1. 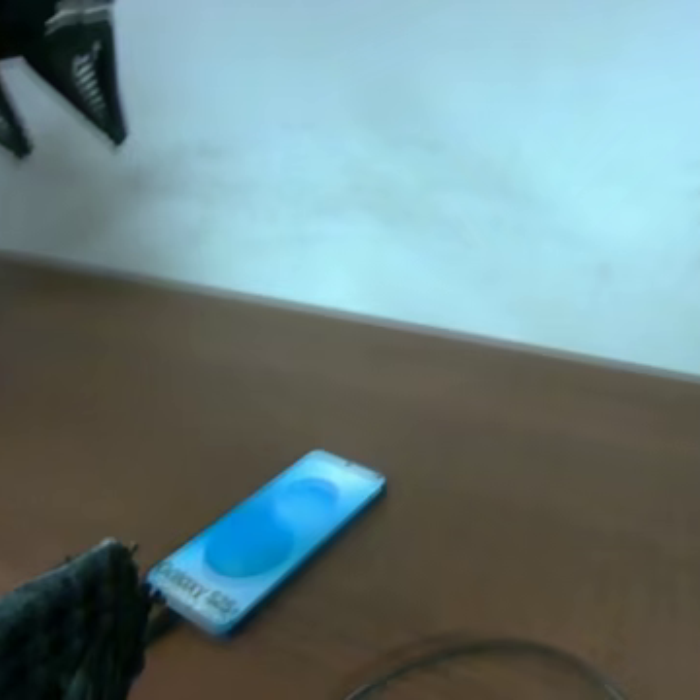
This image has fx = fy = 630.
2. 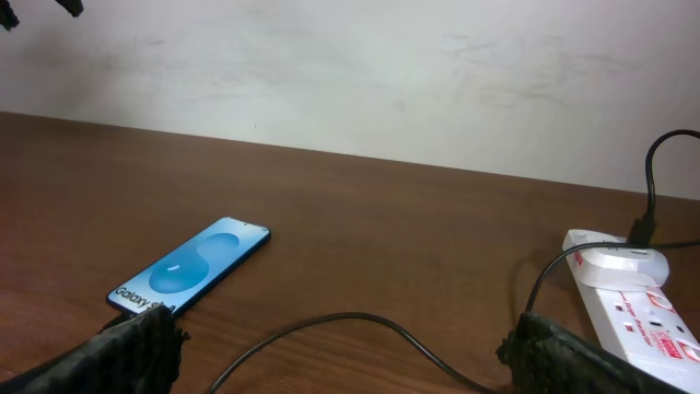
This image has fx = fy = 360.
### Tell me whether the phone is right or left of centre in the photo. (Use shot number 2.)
Left.

